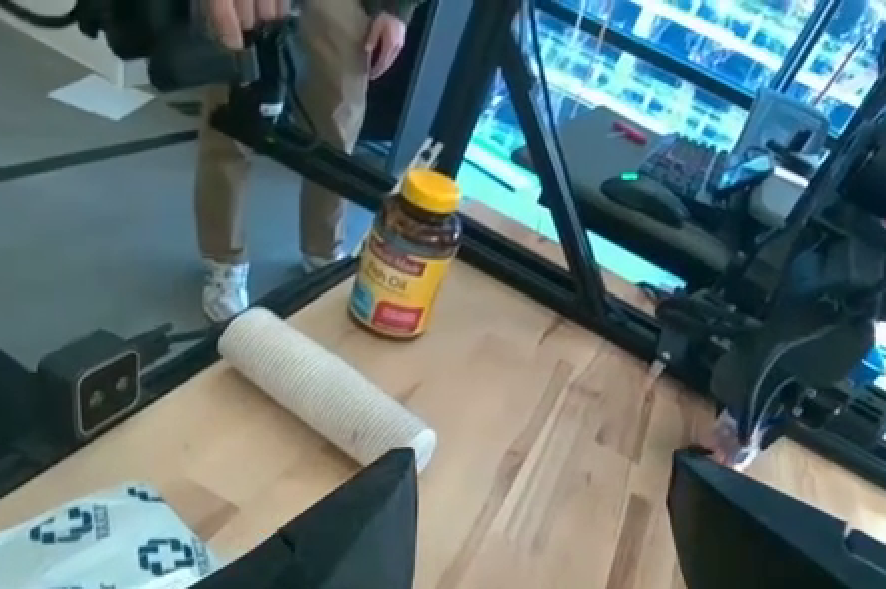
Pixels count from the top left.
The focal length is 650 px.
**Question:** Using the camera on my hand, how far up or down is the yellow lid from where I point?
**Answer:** up: 0.2 centimetres

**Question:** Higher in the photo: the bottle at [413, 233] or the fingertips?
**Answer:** the bottle at [413, 233]

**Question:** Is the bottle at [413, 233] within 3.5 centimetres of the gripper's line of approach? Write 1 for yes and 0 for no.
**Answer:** 0

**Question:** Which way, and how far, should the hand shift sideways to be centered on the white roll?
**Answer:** left: 14.3 centimetres

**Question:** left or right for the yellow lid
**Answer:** left

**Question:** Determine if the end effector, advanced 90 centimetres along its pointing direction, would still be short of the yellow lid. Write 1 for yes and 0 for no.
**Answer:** 0

